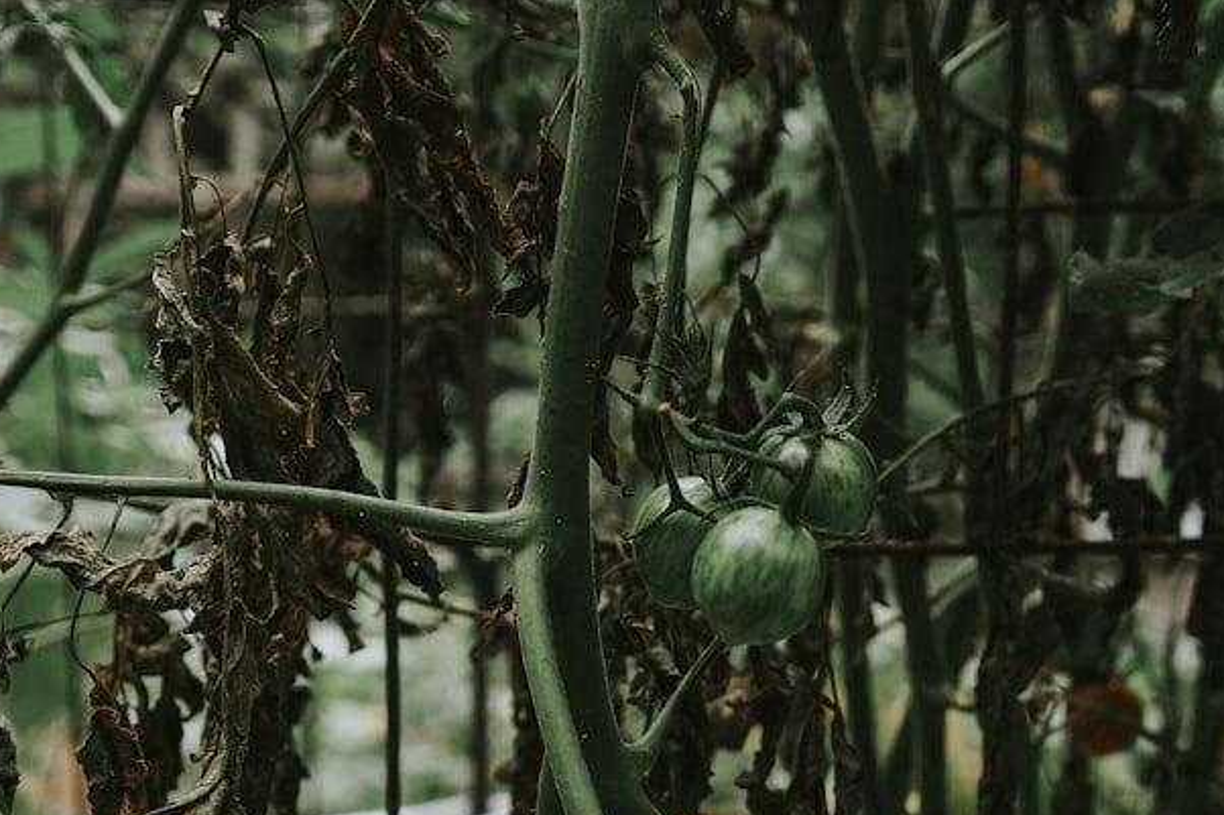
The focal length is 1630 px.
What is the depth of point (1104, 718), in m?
1.25
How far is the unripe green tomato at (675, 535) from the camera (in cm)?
66.2
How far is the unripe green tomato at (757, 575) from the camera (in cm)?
59.7
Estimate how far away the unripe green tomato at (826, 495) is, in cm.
63.2
